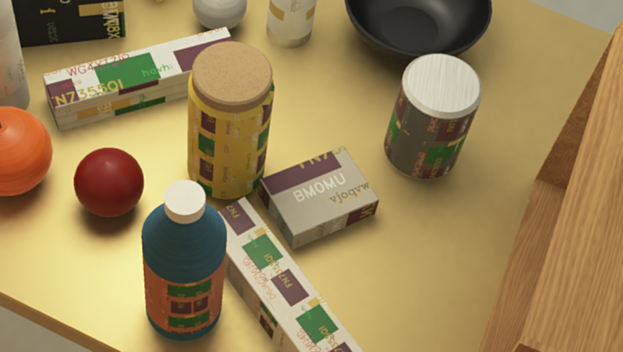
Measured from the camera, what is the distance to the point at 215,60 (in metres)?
0.87

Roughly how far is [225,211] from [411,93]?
0.20 metres

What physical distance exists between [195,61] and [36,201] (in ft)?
0.70

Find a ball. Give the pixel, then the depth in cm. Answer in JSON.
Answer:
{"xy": [109, 182], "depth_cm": 90.1}

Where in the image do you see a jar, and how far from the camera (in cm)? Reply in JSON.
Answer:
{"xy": [228, 119], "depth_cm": 86.0}

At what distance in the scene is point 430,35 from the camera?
110.5 cm

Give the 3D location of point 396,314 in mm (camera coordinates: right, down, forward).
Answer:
(76, 124, 927)

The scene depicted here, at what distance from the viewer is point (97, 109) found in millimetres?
988

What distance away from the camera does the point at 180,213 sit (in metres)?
0.75

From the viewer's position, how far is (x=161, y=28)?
3.527 ft

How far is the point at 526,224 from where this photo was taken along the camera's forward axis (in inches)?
38.81

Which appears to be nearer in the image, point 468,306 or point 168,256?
point 168,256

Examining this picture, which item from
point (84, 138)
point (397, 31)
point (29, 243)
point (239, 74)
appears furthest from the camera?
point (397, 31)

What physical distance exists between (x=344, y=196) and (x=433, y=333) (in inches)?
5.81

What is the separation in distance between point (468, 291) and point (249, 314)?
0.20 metres

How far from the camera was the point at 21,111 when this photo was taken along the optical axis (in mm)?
922

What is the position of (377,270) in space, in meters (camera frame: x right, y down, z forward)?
(0.060, 0.087, 0.949)

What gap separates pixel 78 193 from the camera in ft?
3.00

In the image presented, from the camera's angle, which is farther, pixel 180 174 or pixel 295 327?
pixel 180 174
